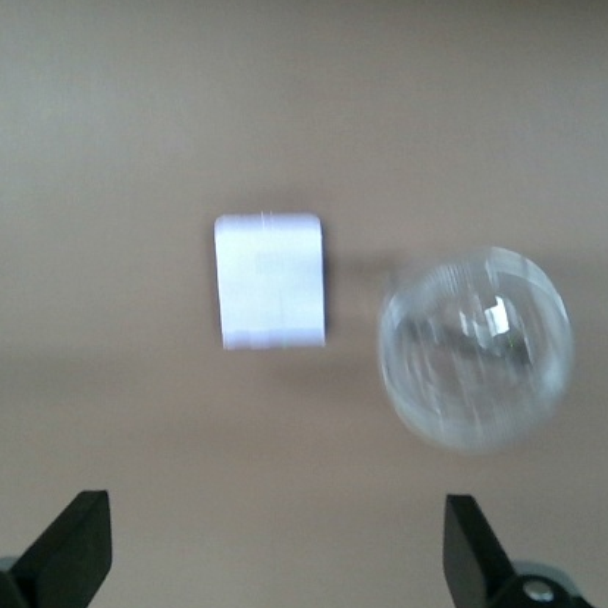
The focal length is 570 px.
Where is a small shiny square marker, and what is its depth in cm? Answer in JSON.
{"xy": [269, 254], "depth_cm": 40.9}
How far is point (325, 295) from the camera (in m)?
0.424
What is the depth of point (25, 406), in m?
0.427
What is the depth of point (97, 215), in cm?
40.2
